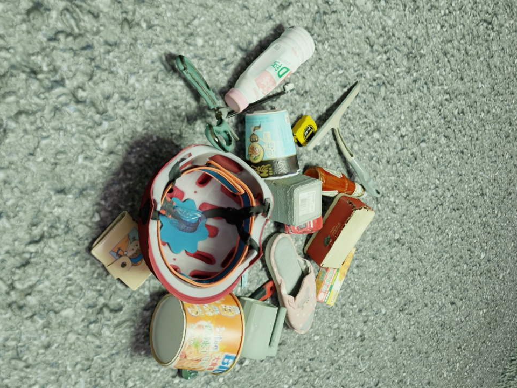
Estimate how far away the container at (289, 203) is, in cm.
97.3
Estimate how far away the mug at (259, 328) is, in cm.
99.5
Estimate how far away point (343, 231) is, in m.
1.079
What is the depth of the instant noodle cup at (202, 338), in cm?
86.1
